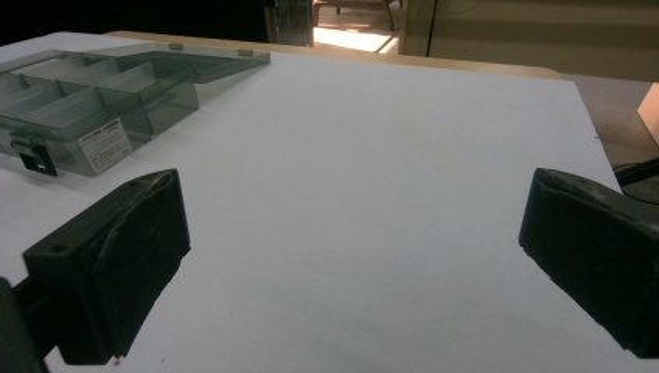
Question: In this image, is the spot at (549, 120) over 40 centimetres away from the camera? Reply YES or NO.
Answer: NO.

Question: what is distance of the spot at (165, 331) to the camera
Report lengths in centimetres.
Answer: 15.1 centimetres.

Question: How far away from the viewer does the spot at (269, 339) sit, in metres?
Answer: 0.146 metres.

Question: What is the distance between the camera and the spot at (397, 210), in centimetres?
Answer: 20.7 centimetres.

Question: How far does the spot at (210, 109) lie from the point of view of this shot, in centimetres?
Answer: 33.1 centimetres.

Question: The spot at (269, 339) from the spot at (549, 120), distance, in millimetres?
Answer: 279 millimetres.

